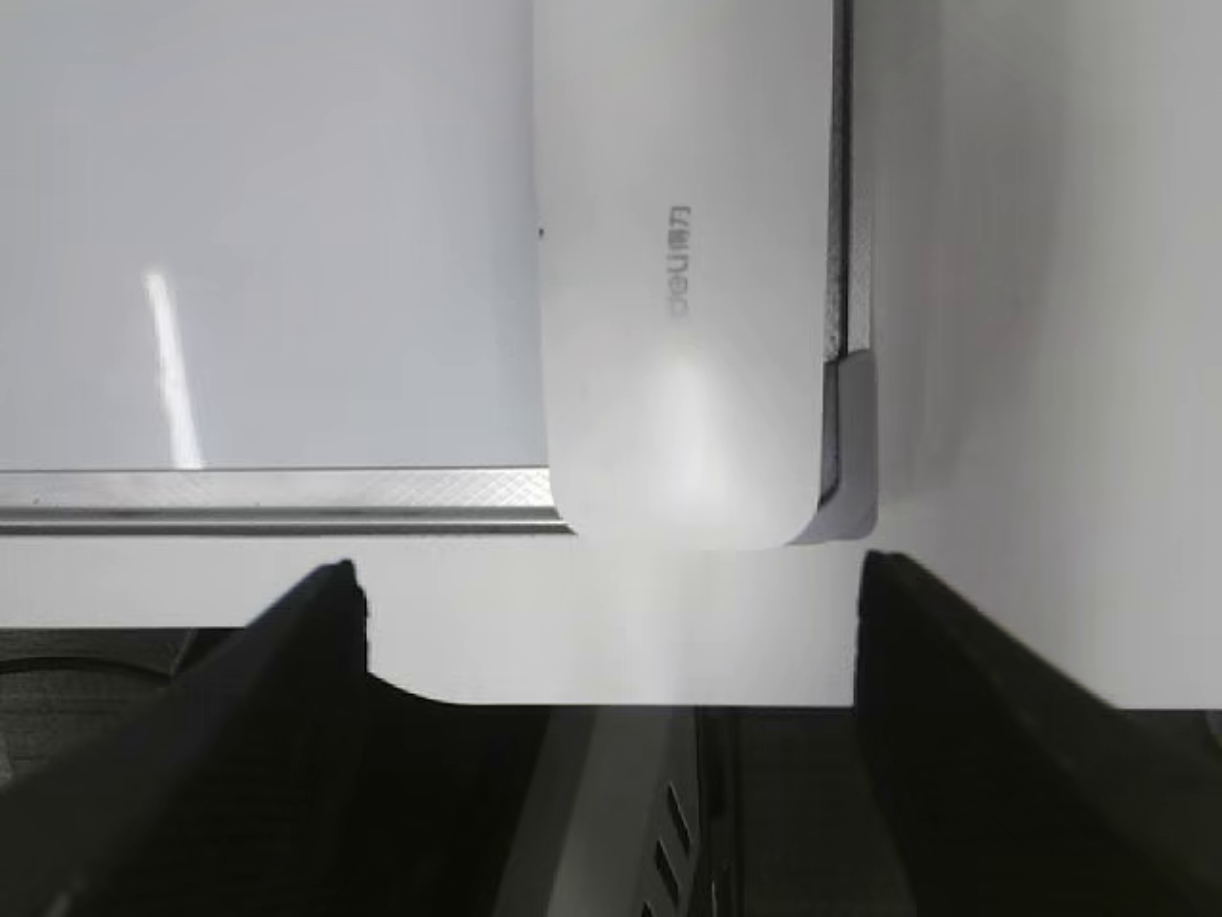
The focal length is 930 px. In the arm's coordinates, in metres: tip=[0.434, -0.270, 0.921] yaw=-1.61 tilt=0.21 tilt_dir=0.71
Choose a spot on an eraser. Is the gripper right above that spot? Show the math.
Eraser: pixel (688, 268)
Where the gripper would land: (662, 404)
Offset right in the picture ≈ 0.006 m
Offset up in the picture ≈ 0.033 m
Picture right, in the arm's axes = (cos(yaw), sin(yaw)) = (cos(-1.61), sin(-1.61)) = (-0.039, -0.999)
Picture up, in the arm's axes = (-sin(yaw), cos(yaw)) = (0.999, -0.039)
Move = offset right × picture right + offset up × picture up = 0.006 × (-0.039, -0.999) + 0.033 × (0.999, -0.039) = (0.033, -0.007) m
New position = tip + move = (0.434, -0.270) + (0.033, -0.007) = (0.467, -0.277) m
Length of the move = √(0.033² + (-0.007)²) = 0.034 m
Lined up (within 0.02 m)? 0.034 ≥ 0.02, so no
